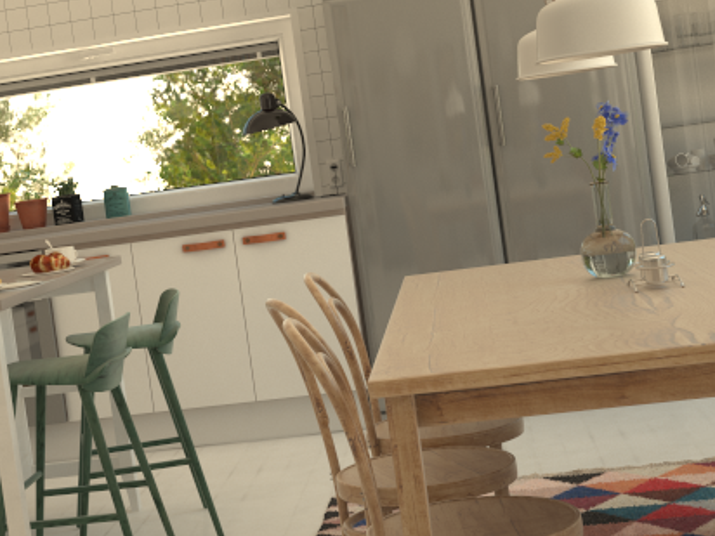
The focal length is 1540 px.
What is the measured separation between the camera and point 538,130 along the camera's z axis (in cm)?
604

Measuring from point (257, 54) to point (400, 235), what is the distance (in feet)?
3.98

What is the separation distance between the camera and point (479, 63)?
633cm

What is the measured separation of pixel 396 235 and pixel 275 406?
2.78 ft

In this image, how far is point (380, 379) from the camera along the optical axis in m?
2.43

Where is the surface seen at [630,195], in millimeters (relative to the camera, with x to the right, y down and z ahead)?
(1032, -280, 6047)

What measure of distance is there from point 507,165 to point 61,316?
73.9 inches

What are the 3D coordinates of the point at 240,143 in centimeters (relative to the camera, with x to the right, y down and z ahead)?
(-52, -55, 682)

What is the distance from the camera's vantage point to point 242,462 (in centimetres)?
583

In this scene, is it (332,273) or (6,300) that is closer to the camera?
(6,300)

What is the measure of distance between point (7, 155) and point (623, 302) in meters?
4.44

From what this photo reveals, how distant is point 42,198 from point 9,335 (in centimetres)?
170

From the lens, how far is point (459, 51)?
19.8 ft

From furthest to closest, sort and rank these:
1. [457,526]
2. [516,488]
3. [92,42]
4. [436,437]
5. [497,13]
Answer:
[92,42], [497,13], [516,488], [436,437], [457,526]

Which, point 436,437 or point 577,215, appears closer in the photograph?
point 436,437

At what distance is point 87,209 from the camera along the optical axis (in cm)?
685

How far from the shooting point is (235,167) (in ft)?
22.4

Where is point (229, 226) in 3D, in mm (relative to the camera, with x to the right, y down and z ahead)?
(-508, -166, 6122)

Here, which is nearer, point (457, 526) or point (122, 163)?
point (457, 526)

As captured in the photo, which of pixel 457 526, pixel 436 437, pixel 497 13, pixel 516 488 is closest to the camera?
pixel 457 526

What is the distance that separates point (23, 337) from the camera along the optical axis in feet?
20.3

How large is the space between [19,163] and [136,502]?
7.44 feet

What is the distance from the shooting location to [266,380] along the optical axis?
20.2 ft
